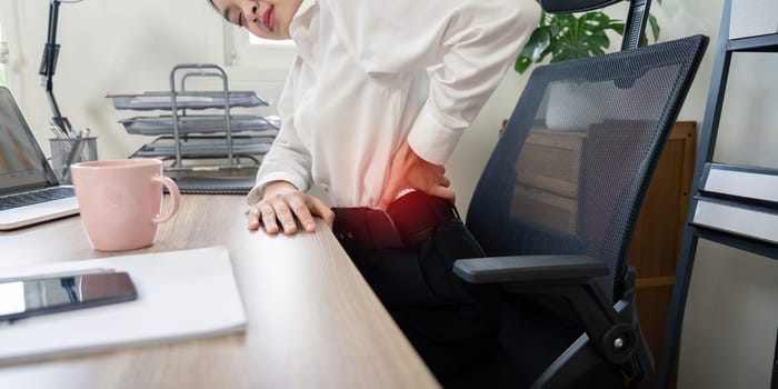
Input: Next, the distance between the pink ceramic mug at pixel <122, 201> and the pen holder at pixel <70, 155>.
[A] 142 centimetres
[B] 295 centimetres
[C] 68 centimetres
Output: C
Input: What's the spatial distance between the surface at <595, 177> and the metal document tray at pixel <186, 100>?
[A] 97 centimetres
[B] 193 centimetres
Output: A
Input: Guess how far the metal document tray at pixel <186, 100> is from the lens.
[A] 154 centimetres
[B] 72 centimetres
[C] 226 centimetres
[D] 105 centimetres
Output: A
Input: Tell me if the surface at <226, 123> is farther away than the surface at <49, 316>.
[A] Yes
[B] No
Output: A
Input: Is the pen holder at pixel <70, 155> in excess of 250 centimetres from the lens?
[A] Yes
[B] No
Output: B
